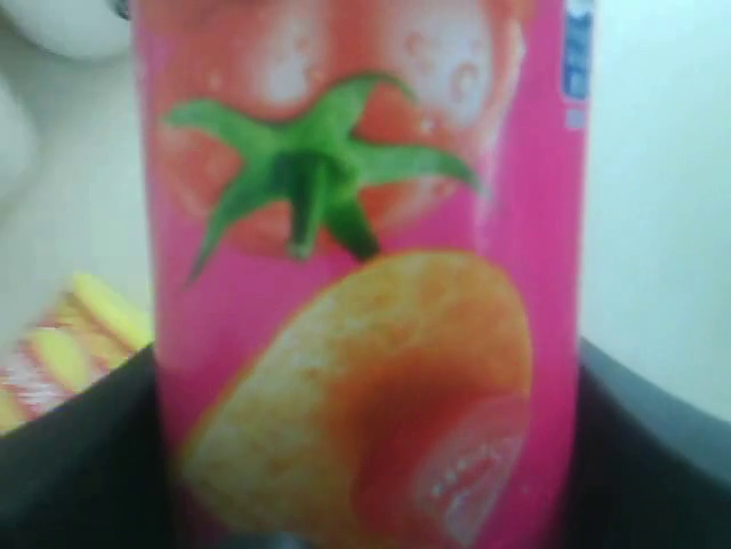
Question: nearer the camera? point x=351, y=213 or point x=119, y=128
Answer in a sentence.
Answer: Point x=351, y=213 is nearer the lens.

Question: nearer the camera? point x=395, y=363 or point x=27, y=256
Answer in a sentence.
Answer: Point x=395, y=363 is nearer the lens.

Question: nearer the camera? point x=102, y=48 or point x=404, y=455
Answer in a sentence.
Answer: Point x=404, y=455 is nearer the lens.

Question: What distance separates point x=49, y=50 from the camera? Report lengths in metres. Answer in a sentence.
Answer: It's 0.334 m away.

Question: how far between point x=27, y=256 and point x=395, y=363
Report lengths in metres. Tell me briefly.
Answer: Roughly 0.326 m in a straight line.

